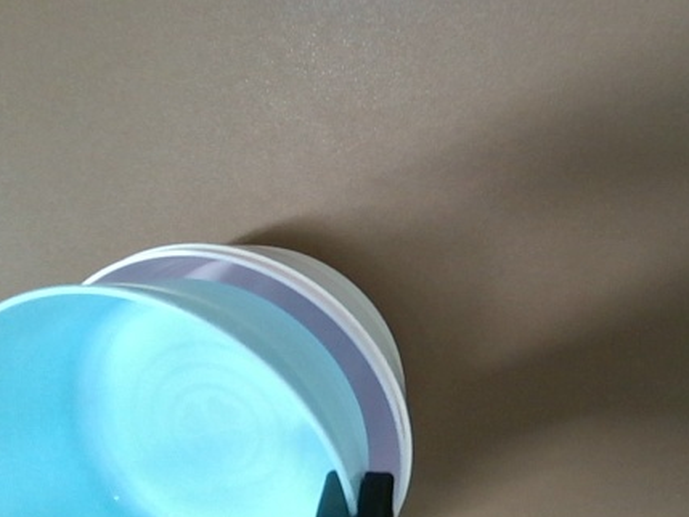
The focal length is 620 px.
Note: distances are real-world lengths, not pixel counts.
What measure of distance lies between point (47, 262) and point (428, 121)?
15.8 cm

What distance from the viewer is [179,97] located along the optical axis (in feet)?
0.72

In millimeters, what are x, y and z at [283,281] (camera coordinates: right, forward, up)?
(-18, 191, -7)

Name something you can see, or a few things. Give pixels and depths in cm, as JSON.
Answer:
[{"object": "pink bowl", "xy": [315, 318], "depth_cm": 18.3}, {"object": "white bowl", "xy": [355, 310], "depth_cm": 20.1}, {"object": "blue bowl", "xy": [127, 442], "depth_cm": 19.7}]

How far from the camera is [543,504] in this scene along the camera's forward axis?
0.719 ft

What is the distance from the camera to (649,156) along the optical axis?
7.18 inches

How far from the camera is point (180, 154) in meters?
0.23

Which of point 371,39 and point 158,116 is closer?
point 371,39

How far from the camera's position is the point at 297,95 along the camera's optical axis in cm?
20.9

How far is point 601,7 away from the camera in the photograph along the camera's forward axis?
0.18 meters

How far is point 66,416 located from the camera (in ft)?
0.62

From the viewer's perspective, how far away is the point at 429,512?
0.764 ft

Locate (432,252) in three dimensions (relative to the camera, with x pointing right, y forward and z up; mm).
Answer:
(30, 209, 2)

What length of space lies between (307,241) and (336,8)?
7.6cm

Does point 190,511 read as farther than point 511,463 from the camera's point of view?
No

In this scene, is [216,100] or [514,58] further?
[216,100]

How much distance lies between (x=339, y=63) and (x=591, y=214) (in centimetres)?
9.4

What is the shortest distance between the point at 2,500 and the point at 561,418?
172mm
